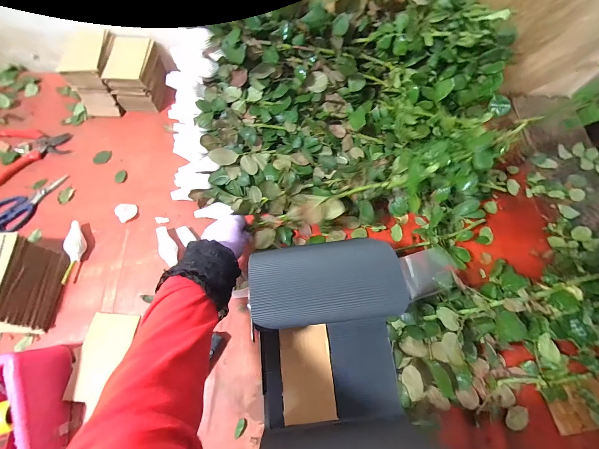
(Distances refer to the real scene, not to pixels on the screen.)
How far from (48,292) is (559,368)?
3.044 ft

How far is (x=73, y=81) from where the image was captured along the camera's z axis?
2.064ft

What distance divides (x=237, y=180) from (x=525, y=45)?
748 mm

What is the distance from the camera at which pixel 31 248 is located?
19.49 inches

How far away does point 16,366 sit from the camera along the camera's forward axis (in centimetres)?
39.8

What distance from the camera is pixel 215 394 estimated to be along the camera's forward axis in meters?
0.49

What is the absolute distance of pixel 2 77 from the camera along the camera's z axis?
0.72m

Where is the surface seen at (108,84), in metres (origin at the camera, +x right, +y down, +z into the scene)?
(-0.417, -0.306, 0.620)

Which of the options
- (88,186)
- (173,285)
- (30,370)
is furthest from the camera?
(88,186)

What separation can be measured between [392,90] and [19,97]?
0.89 m

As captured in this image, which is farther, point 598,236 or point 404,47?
point 598,236

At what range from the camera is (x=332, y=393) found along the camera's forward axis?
0.44 meters

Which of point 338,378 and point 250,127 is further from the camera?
point 250,127

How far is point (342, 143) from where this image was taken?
60.1 centimetres

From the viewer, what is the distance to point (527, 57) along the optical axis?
0.70m

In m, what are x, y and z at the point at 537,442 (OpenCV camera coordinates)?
(0.404, 0.370, 0.481)

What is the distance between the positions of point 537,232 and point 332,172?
1.573 ft

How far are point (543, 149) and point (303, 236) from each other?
0.67 m

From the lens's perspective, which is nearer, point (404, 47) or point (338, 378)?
point (338, 378)

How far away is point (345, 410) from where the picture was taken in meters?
0.44

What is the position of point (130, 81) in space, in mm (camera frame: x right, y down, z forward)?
(-367, -311, 615)

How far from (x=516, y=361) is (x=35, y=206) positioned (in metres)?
1.00

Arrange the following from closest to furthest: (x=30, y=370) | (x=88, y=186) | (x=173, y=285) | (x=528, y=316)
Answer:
(x=173, y=285) → (x=30, y=370) → (x=528, y=316) → (x=88, y=186)
